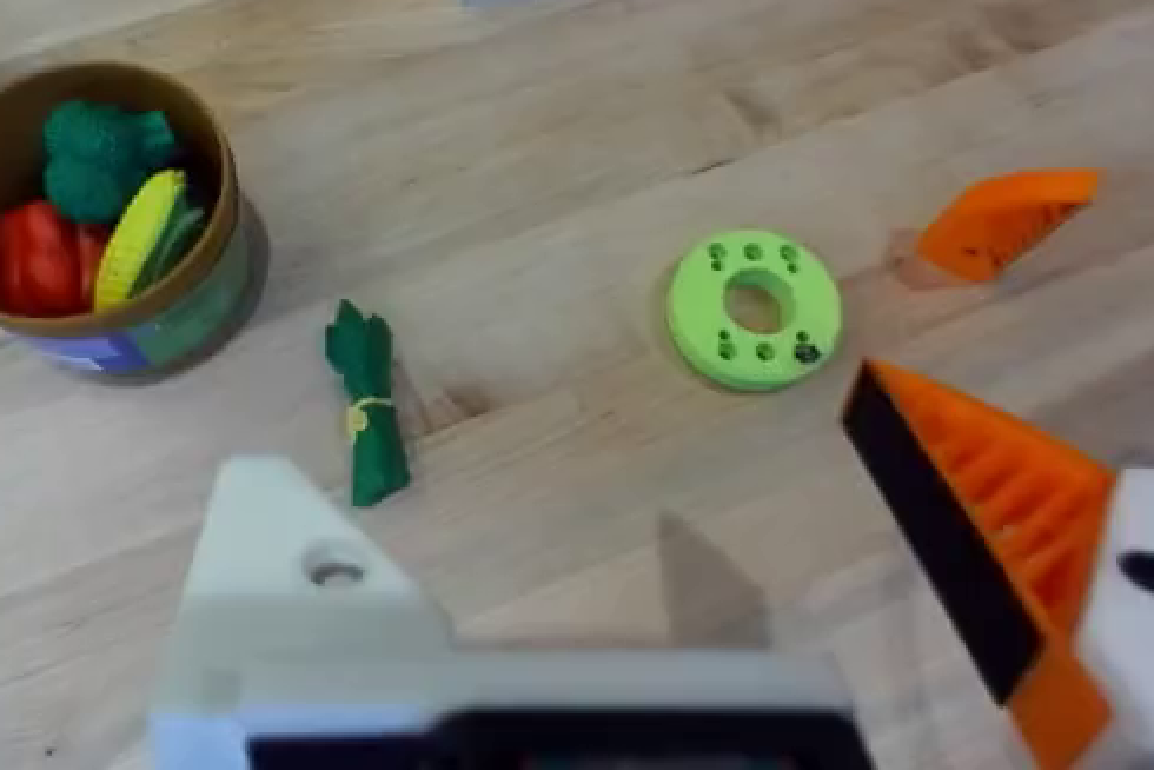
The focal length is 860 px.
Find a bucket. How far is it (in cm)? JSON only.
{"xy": [130, 342], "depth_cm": 39.2}
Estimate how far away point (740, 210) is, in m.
0.489
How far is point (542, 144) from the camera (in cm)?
50.6
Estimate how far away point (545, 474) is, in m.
0.433
